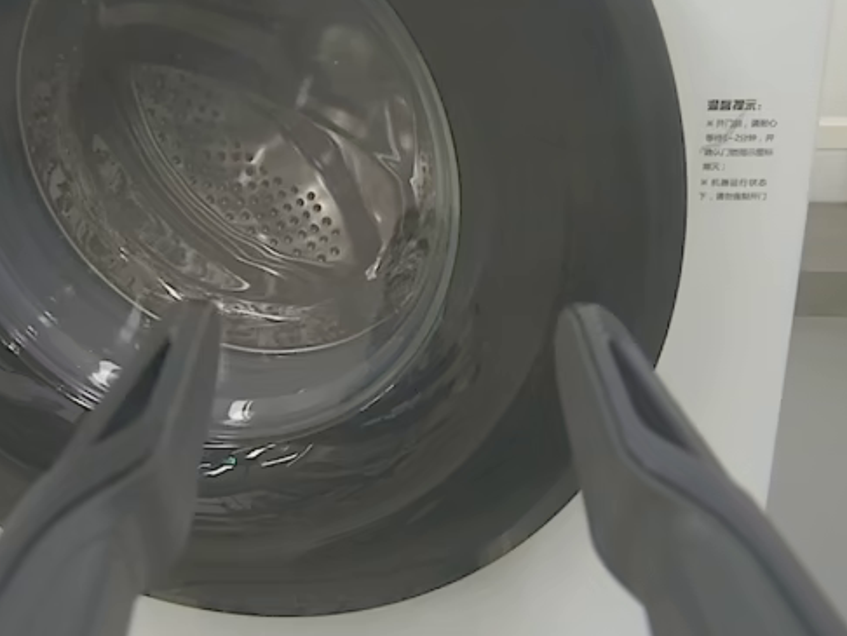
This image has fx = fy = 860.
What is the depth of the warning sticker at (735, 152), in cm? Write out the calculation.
Real size ≈ 4.5 cm
Opposite edges: (732, 204), (739, 98)
Size in pixels = √((739 - 732)² + (204 - 98)²) = 106 px
Depth = focal length · real size / size in pixels = 860 · 4.5 / 106 = 36.5 cm
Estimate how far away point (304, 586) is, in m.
0.444
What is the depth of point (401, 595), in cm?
42.9
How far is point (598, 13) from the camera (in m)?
0.305
